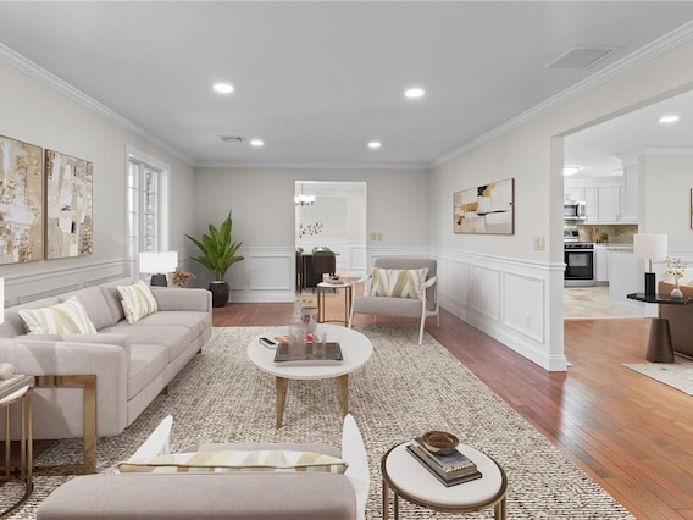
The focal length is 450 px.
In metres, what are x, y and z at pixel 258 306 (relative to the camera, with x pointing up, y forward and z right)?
(-0.75, 7.10, -1.41)

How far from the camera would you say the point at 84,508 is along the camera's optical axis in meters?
0.75

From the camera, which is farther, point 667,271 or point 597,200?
point 597,200

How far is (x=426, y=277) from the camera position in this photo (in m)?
5.48

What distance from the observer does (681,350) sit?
4.37 meters

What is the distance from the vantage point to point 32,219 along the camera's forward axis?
311 cm

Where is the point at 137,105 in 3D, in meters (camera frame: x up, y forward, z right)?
(1.41, 4.08, -1.92)

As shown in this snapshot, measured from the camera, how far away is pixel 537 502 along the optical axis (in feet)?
6.50

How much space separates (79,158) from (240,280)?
3929mm

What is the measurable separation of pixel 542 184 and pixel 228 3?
3.10 metres

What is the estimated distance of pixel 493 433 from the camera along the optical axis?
105 inches

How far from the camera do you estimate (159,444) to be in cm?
133

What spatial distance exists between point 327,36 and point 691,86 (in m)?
2.15

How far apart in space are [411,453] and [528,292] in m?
3.31

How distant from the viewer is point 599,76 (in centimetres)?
326

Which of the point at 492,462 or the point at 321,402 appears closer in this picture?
the point at 492,462

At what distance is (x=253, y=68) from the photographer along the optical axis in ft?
10.4

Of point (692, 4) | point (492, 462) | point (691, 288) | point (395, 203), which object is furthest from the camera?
point (395, 203)

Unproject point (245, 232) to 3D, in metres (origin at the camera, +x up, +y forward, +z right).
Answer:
(0.46, 7.49, -1.69)

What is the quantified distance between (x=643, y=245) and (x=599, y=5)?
108 inches

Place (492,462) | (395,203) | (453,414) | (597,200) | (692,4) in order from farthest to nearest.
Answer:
(597,200) > (395,203) > (453,414) > (692,4) > (492,462)

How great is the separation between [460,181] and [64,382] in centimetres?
528

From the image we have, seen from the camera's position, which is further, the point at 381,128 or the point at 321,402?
the point at 381,128
